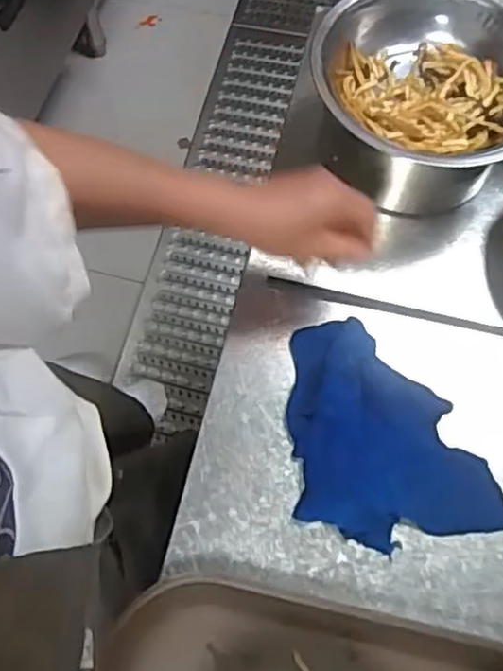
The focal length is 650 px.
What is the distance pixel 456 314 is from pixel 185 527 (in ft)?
0.89

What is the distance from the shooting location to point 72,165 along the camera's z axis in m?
0.39

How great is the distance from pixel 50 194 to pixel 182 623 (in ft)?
0.97

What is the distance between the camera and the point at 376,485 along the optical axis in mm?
504

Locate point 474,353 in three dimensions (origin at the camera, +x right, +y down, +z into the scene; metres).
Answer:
(0.182, 0.005, 0.571)

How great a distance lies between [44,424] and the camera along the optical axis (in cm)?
31.9

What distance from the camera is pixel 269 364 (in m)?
0.55

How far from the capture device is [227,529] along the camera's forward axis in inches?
20.19

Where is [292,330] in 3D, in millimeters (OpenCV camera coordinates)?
(33, -12, 559)

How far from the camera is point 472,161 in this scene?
1.541 feet

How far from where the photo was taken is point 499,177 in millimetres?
602

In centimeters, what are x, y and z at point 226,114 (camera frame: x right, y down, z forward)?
(-6.5, -58.7, 161.2)

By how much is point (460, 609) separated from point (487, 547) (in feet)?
0.14

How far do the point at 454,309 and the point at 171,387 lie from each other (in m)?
0.91

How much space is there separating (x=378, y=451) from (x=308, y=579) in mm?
96

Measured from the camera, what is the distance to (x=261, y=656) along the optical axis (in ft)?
1.63

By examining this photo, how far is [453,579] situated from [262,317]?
0.23 metres

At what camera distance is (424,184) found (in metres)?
0.59
